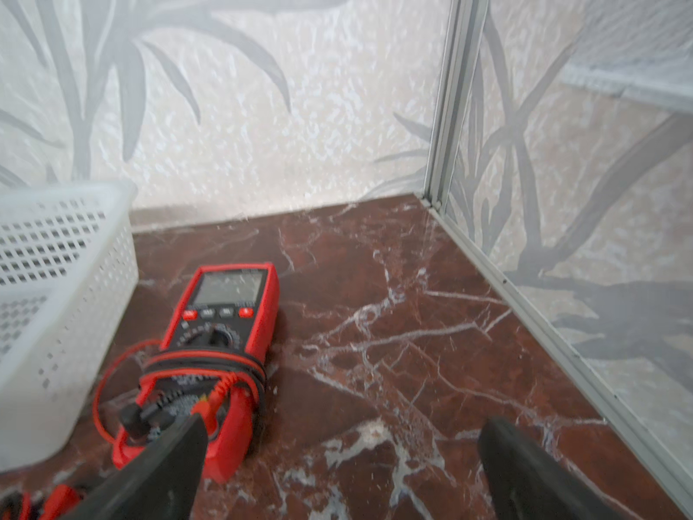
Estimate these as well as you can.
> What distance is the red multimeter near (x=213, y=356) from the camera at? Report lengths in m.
0.200
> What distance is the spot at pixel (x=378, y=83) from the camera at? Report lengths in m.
0.433
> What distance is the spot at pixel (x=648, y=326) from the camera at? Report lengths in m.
0.258
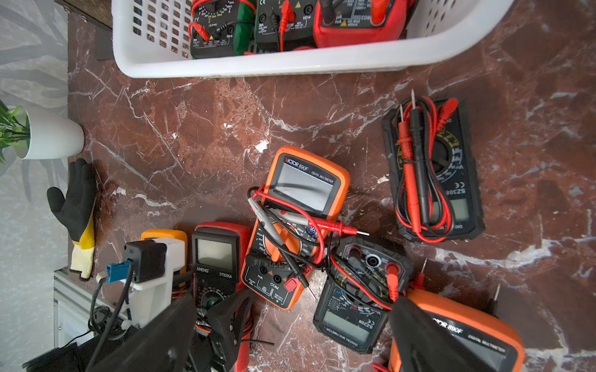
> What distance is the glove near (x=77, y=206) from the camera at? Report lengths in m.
0.431
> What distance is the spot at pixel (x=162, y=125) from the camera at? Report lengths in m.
0.364
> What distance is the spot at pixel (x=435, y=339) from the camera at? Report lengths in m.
0.069
